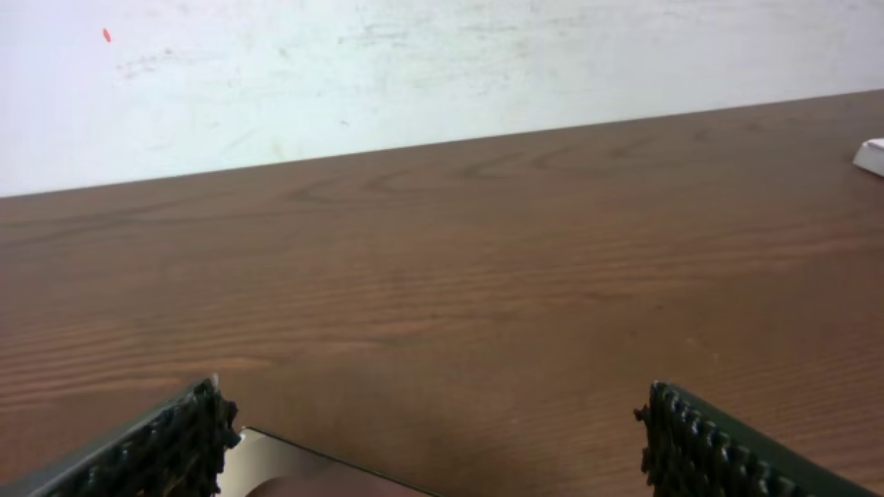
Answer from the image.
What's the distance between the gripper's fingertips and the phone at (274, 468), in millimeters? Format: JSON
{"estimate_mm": 191}
